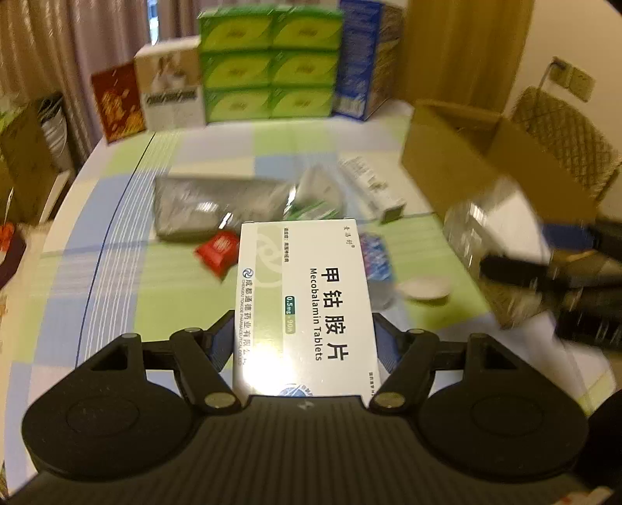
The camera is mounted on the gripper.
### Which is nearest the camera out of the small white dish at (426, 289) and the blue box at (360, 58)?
the small white dish

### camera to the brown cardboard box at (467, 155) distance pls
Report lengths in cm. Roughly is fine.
approx. 30 centimetres

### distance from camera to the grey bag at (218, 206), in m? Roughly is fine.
approx. 0.31 metres

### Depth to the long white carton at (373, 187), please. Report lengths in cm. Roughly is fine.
approx. 38 centimetres

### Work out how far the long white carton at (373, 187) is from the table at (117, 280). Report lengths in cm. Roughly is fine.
approx. 35 centimetres

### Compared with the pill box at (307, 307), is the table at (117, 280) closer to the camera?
no

